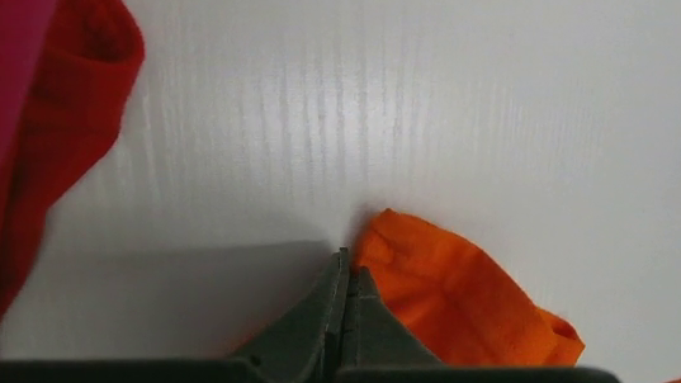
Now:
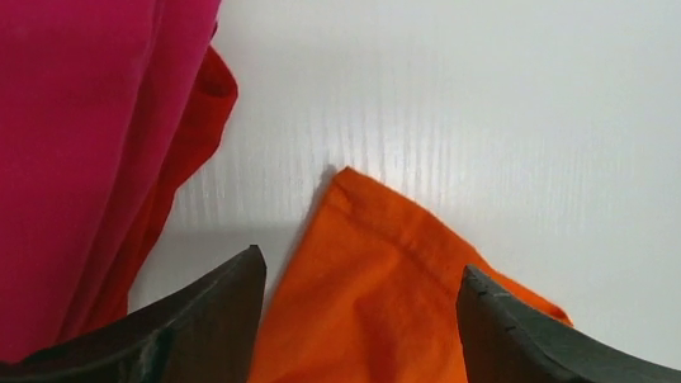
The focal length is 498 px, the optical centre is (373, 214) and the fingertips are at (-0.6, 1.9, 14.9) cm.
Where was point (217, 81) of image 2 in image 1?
[109, 32]
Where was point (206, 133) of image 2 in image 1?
[92, 120]
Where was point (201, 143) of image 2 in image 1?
[85, 136]
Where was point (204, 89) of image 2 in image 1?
[86, 47]
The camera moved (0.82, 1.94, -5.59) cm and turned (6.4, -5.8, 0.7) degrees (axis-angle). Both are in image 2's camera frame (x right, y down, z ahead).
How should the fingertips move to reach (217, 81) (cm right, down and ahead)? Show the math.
In image 1: (109, 32)
Lens distortion: small
Corrected for the turn = (109, 32) rotated by (-6.4, 5.8, -0.7) degrees = (176, 102)
Parallax in x = 176 - 217 = -41 px
Pixels from centre = 176 - 373 = -197 px
Depth = (focal length * move right - pixels from centre * move ahead) / parallax = (498 * 0.82 - (-197) * (-5.59)) / (-41) = (408.36 - 1101.23) / (-41) = -692.87 / (-41) = 16.9 cm
Right of the camera = (x - centre x) * depth / focal length = (217 - 373) * 16.9 / 498 = -5.3 cm
Down from the camera = (y - centre y) * depth / focal length = (81 - 214) * 16.9 / 498 = -4.5 cm
Offset = (right, down, depth) - fingertips = (-5.3, -4.5, 16.9) - (-0.6, 1.9, 14.9) = (-4.7, -6.4, 2.0) cm
Between the fingers? no
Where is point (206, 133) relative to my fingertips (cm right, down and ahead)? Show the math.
In image 1: (92, 120)
Lens distortion: small
Corrected for the turn = (92, 120) rotated by (-6.4, 5.8, -0.7) degrees = (158, 183)
Parallax in y = 183 - 133 = 50 px
Pixels from centre = 183 - 214 = -31 px
Depth = (focal length * move down - pixels from centre * move ahead) / parallax = (498 * 1.94 - (-31) * (-5.59)) / 50 = (966.12 - 173.29) / 50 = 792.83 / 50 = 15.9 cm
Right of the camera = (x - centre x) * depth / focal length = (206 - 373) * 15.9 / 498 = -5.3 cm
Down from the camera = (y - centre y) * depth / focal length = (133 - 214) * 15.9 / 498 = -2.6 cm
Offset = (right, down, depth) - fingertips = (-5.3, -2.6, 15.9) - (-0.6, 1.9, 14.9) = (-4.7, -4.5, 1.0) cm
Between the fingers? no
